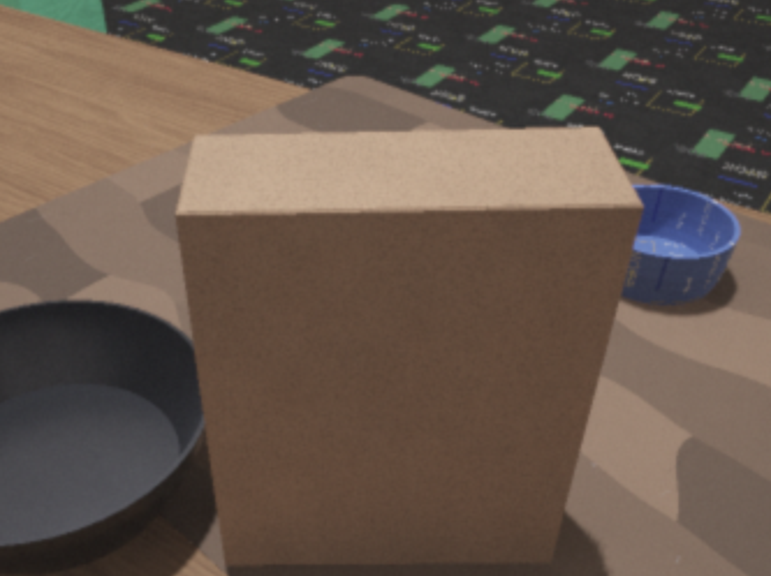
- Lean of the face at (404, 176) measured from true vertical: 90 degrees
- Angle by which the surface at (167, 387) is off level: 63 degrees
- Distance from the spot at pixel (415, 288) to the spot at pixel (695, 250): 29.3 cm
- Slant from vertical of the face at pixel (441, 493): 0 degrees
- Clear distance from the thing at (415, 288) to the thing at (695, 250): 13.4 cm
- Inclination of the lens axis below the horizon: 35 degrees
